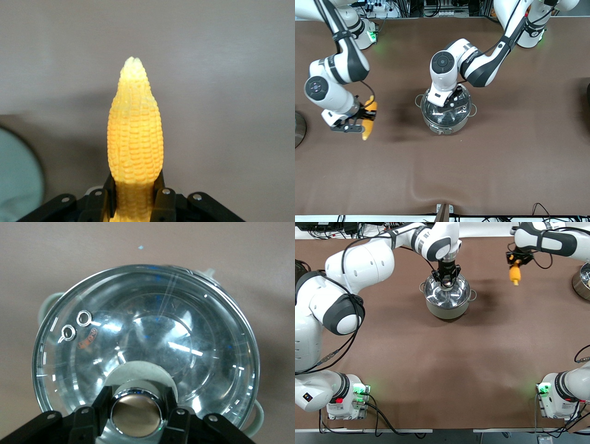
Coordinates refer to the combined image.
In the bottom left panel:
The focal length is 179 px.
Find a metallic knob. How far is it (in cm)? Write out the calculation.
Position in the image: (137, 416)
Opposite edges: (111, 416), (160, 416)
Size in pixels = 160 - 111 = 49 px
Real size ≈ 3.7 cm
Depth = focal length * real size / size in pixels = 179 * 3.7 / 49 = 13.5 cm
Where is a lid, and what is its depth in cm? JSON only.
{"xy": [148, 337], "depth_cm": 20.5}
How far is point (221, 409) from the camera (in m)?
0.197
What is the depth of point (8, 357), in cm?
36.4
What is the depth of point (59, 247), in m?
0.312
